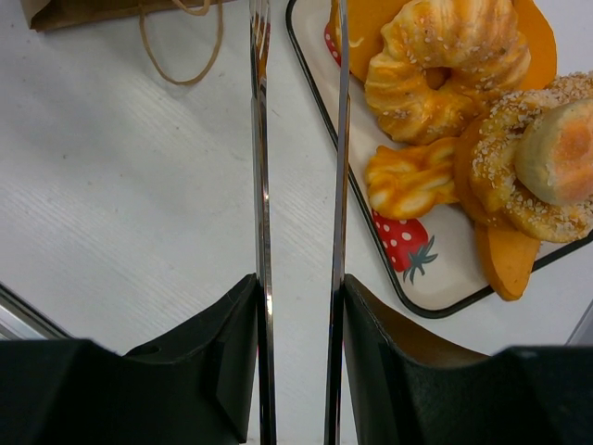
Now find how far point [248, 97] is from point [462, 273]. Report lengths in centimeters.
It's about 27.8 cm.
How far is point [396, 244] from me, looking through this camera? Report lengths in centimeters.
Roughly 36.5 cm.
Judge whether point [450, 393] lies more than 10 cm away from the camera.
no
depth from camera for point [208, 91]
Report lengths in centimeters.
About 34.7 cm from the camera.
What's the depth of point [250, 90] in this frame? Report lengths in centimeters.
Close to 35.4 cm.
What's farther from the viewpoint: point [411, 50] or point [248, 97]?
It's point [248, 97].
